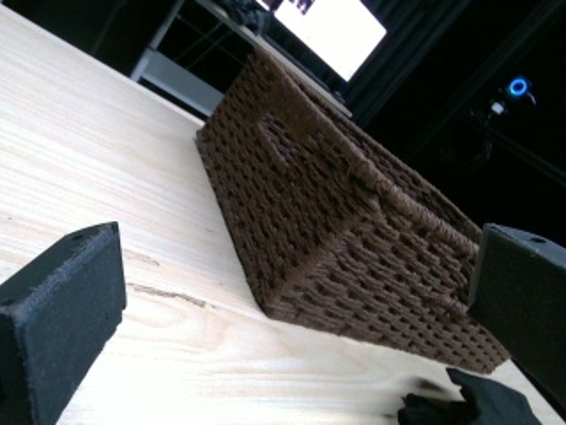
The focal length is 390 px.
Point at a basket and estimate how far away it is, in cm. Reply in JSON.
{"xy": [352, 239], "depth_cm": 24.1}
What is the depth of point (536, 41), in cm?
154.6
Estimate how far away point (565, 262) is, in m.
0.073
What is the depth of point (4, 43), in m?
0.338
